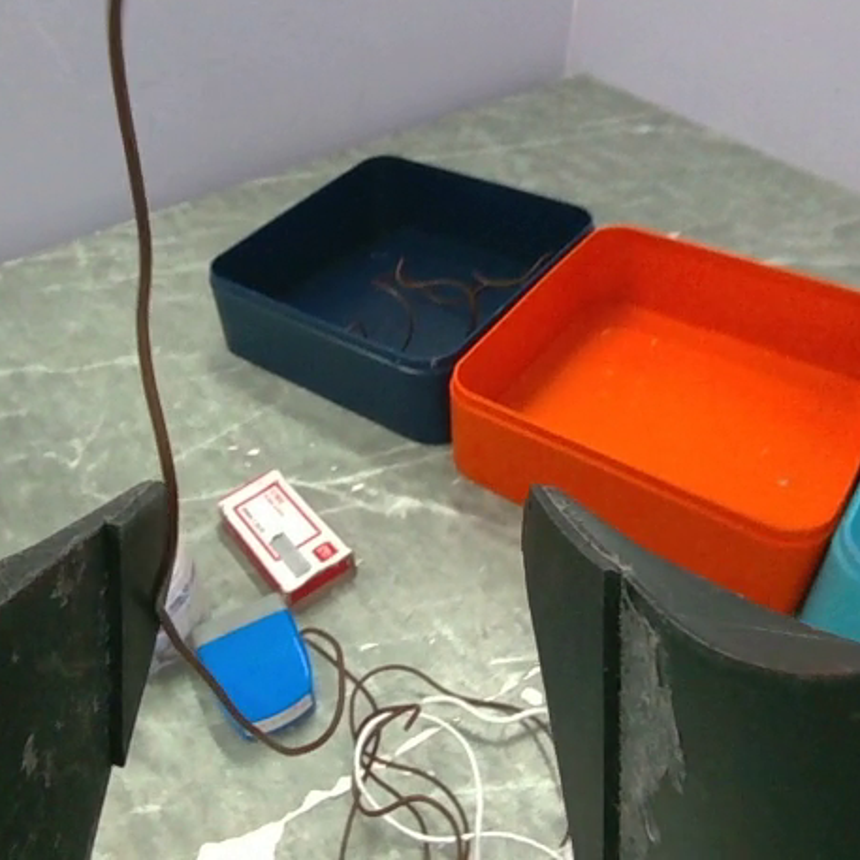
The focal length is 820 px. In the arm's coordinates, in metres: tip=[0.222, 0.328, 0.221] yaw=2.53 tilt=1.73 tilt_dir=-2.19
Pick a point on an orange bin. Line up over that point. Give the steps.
Orange bin: at (695, 381)
Spot straight below the gripper: below the picture
Error right in the picture ≈ 0.173 m
Error up in the picture ≈ 0.268 m
Picture right, in the arm's axes = (cos(yaw), sin(yaw)) = (cos(2.53), sin(2.53)) = (-0.819, 0.574)
Picture up, in the arm's axes = (-sin(yaw), cos(yaw)) = (-0.574, -0.819)
Move = error right * picture right + error up * picture up = 0.173 * (-0.819, 0.574) + 0.268 * (-0.574, -0.819) = (-0.296, -0.120) m
Goal = tip + move = (0.222, 0.328) + (-0.296, -0.120) = (-0.074, 0.208) m
Length of the move = sqrt((-0.296)^2 + (-0.120)^2) = 0.319 m
Already lined up (within 0.02 m)? 0.319 >= 0.02, so no
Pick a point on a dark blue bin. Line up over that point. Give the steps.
Dark blue bin: at (396, 277)
Spot straight below the gripper: below the picture
Error right in the picture ≈ 0.001 m
Error up in the picture ≈ 0.396 m
Picture right, in the arm's axes = (cos(yaw), sin(yaw)) = (cos(2.53), sin(2.53)) = (-0.819, 0.574)
Picture up, in the arm's axes = (-sin(yaw), cos(yaw)) = (-0.574, -0.819)
Move = error right * picture right + error up * picture up = 0.001 * (-0.819, 0.574) + 0.396 * (-0.574, -0.819) = (-0.228, -0.324) m
Goal = tip + move = (0.222, 0.328) + (-0.228, -0.324) = (-0.006, 0.004) m
Length of the move = sqrt((-0.228)^2 + (-0.324)^2) = 0.396 m
Already lined up (within 0.02 m)? 0.396 >= 0.02, so no
